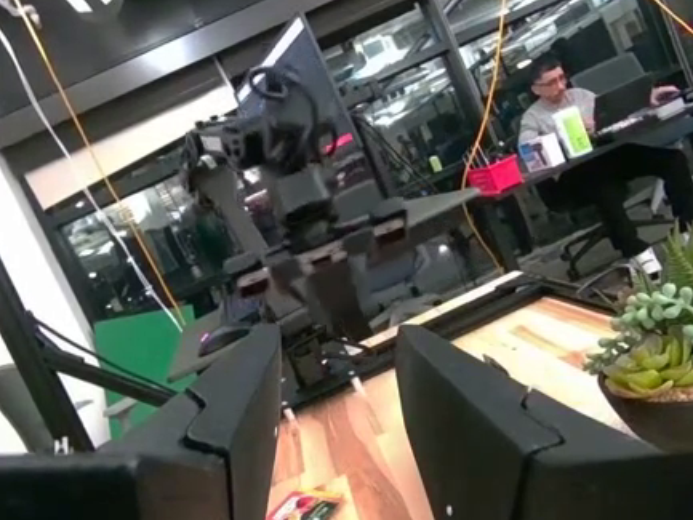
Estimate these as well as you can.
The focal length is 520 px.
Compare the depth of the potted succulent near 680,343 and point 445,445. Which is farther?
the potted succulent near 680,343
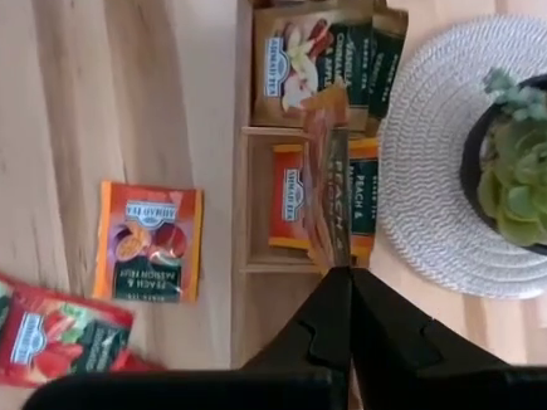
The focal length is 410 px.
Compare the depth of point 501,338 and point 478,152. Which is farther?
point 501,338
